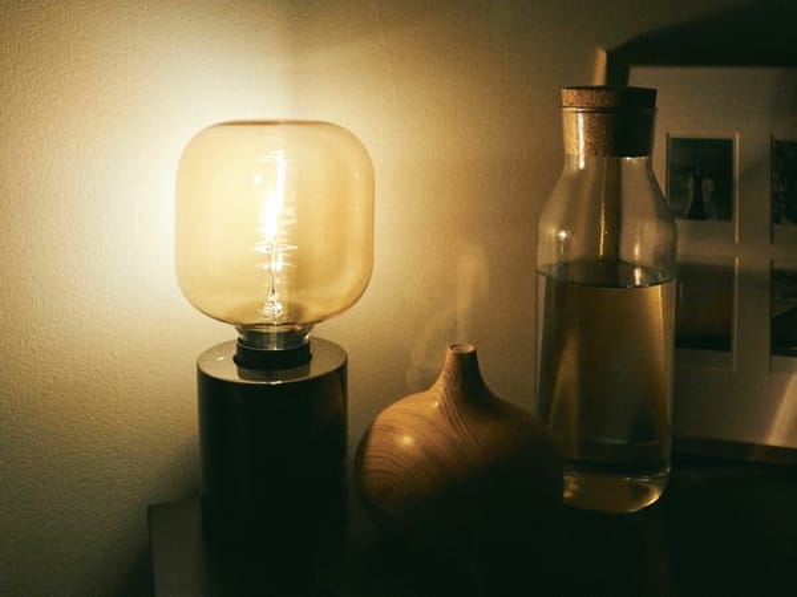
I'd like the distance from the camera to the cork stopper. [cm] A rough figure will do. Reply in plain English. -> Roughly 94 cm from the viewpoint.
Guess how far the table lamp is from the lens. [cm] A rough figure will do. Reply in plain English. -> That's 98 cm.
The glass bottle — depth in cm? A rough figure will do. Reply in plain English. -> I'd estimate 96 cm.
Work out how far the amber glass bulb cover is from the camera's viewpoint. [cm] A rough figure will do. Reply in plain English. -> I'd say 97 cm.
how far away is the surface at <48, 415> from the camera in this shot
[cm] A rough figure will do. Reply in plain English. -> About 103 cm from the camera.
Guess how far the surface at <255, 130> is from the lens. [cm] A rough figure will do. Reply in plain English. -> Somewhere near 95 cm.
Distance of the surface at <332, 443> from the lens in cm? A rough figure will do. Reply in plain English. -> Approximately 96 cm.
